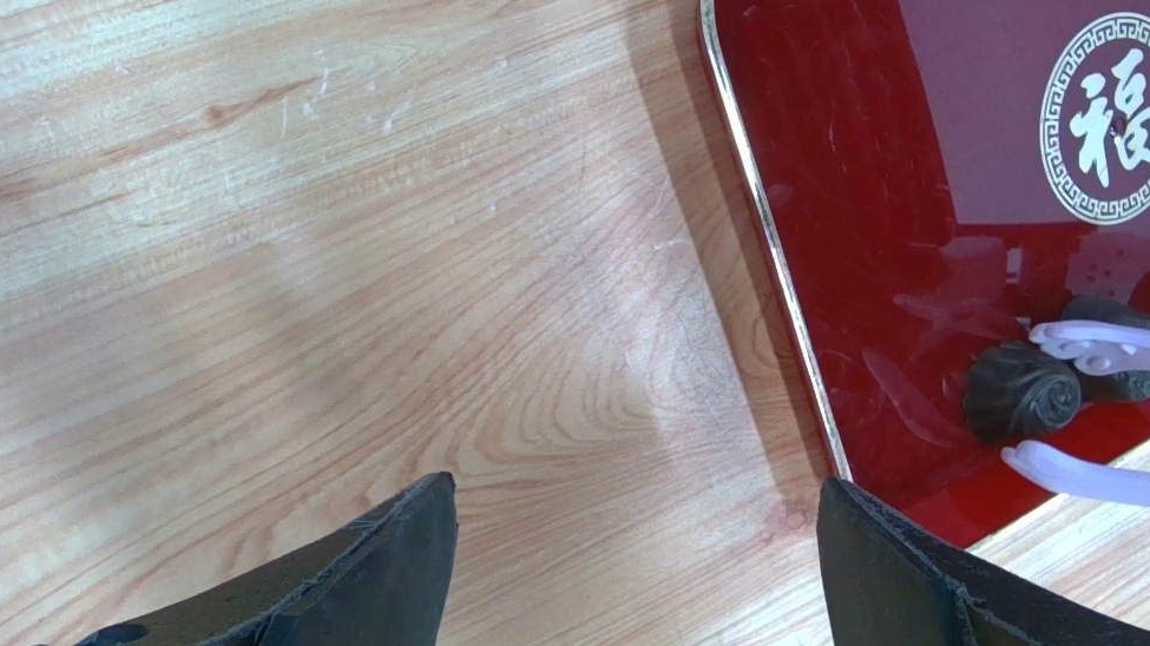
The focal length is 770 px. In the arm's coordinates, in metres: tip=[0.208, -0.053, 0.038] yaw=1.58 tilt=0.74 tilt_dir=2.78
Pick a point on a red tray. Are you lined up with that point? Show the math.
Red tray: at (908, 85)
Spot straight below the gripper: (590, 456)
Offset right in the image ≈ 0.079 m
Offset up in the image ≈ 0.088 m
Image right, in the arm's axes = (cos(yaw), sin(yaw)) = (cos(1.58), sin(1.58)) = (-0.009, 1.000)
Image up, in the arm's axes = (-sin(yaw), cos(yaw)) = (-1.000, -0.009)
Move = offset right · image right + offset up · image up = 0.079 · (-0.009, 1.000) + 0.088 · (-1.000, -0.009) = (-0.089, 0.078) m
Goal = tip + move = (0.208, -0.053) + (-0.089, 0.078) = (0.119, 0.025) m
Length of the move = √((-0.089)² + 0.078²) = 0.118 m
Lined up (within 0.02 m)? 0.118 ≥ 0.02, so no
